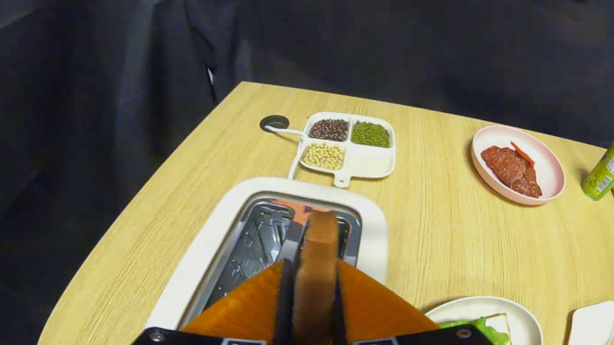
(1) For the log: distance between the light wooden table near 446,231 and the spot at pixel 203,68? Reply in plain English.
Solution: Straight-line distance, the light wooden table near 446,231 to the spot at pixel 203,68: 831 millimeters.
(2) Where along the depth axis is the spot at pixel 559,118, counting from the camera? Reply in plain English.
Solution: Seen from the camera, the spot at pixel 559,118 lies at a depth of 533 millimeters.
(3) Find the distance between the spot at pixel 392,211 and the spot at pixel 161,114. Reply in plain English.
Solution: Measured point to point, the spot at pixel 392,211 and the spot at pixel 161,114 are 729 millimeters apart.
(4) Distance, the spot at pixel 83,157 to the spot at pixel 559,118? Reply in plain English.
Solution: The vector from the spot at pixel 83,157 to the spot at pixel 559,118 has a length of 1258 millimeters.
